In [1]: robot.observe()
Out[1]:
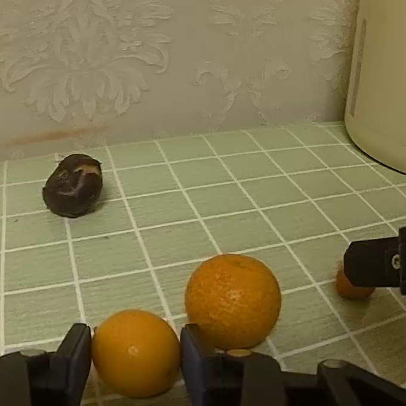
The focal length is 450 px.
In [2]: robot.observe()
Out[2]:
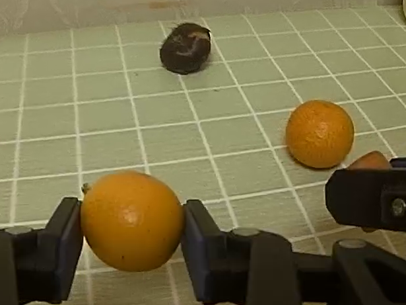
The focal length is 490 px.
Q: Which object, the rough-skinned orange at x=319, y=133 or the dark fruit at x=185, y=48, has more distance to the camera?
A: The dark fruit sits farther back.
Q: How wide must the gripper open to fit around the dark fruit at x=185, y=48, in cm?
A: Roughly 3.6 centimeters.
